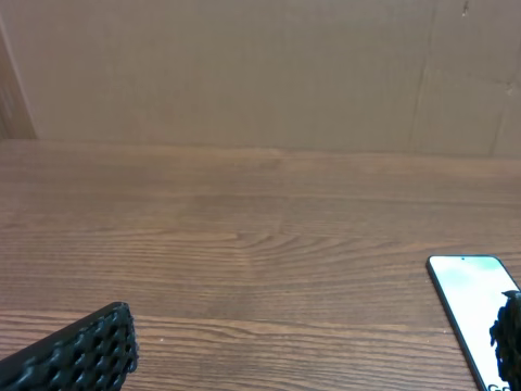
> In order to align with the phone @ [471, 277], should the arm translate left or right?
I'd say right.
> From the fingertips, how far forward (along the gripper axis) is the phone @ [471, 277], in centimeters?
20.1 cm from the fingertips.
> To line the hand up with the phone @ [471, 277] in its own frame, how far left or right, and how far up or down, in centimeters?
The gripper should go 16.2 cm to the right and 14.8 cm down.
